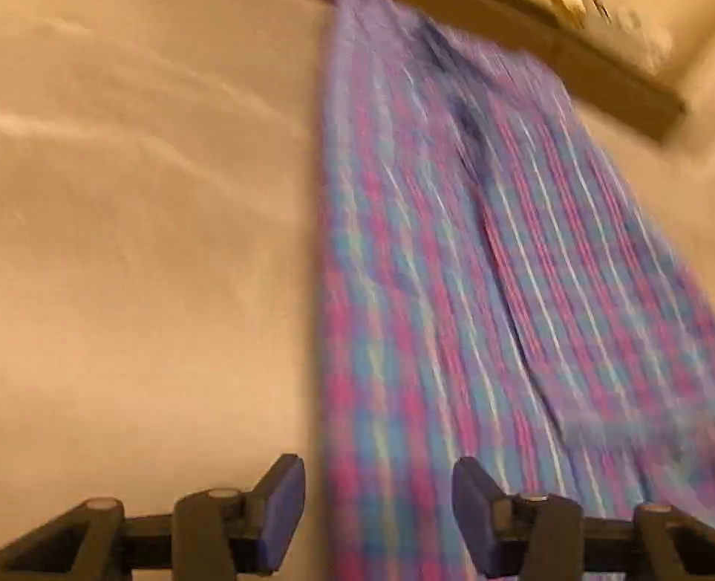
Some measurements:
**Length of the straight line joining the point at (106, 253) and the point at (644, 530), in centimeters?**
18.1 cm

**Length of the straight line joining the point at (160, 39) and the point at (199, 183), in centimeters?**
13.8 cm

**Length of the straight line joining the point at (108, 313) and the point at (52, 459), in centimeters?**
5.4 cm

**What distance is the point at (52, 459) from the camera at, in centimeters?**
13.1 cm

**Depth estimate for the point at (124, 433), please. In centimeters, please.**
14.6 cm

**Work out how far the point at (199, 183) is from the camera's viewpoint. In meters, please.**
0.226 m

